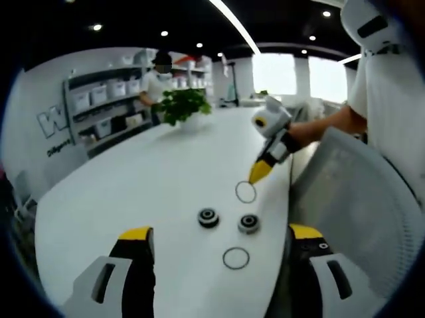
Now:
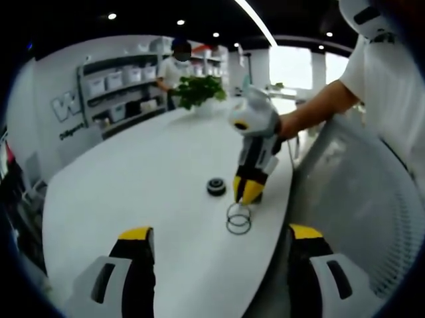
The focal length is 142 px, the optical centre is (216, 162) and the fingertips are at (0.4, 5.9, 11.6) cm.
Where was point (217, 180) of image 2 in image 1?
[208, 211]
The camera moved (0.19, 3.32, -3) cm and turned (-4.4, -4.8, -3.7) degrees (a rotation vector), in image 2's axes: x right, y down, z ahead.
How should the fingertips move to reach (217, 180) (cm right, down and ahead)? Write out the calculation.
Match in image 1: (208, 211)
Lens distortion: too large to triangulate
Estimated depth ≈ 31.3 cm
Right of the camera = (x - centre x) × depth / focal length = (217 - 216) × 31.3 / 142 = 0.2 cm
Down from the camera = (y - centre y) × depth / focal length = (180 - 162) × 31.3 / 142 = 4.0 cm
Offset = (right, down, depth) - fingertips = (0.2, 4.0, 31.3) - (0.4, 5.9, 11.6) = (-0.2, -1.9, 19.7) cm
Between the fingers? no
